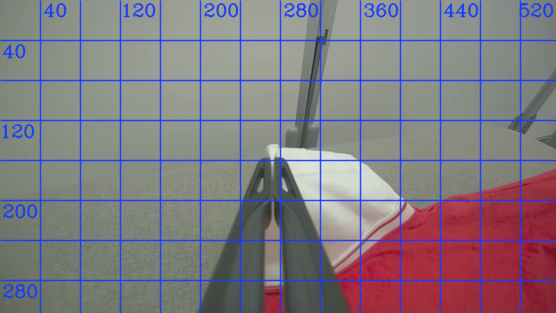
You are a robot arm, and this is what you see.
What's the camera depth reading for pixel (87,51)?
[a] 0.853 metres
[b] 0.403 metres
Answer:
[b] 0.403 metres
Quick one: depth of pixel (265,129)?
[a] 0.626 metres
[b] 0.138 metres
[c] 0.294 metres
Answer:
[a] 0.626 metres
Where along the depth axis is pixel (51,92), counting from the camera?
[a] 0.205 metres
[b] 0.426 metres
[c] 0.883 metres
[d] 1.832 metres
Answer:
[b] 0.426 metres
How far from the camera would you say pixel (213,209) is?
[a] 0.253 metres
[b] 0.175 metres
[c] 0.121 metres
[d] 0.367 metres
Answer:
[a] 0.253 metres
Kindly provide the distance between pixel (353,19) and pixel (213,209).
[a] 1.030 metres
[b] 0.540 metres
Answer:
[b] 0.540 metres
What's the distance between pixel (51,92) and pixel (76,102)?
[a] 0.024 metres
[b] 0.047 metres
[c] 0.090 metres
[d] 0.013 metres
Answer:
[b] 0.047 metres
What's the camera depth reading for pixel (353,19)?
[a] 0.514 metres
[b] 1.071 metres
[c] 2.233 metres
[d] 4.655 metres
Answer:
[a] 0.514 metres
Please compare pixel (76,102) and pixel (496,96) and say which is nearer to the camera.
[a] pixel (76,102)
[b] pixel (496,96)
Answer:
[a] pixel (76,102)
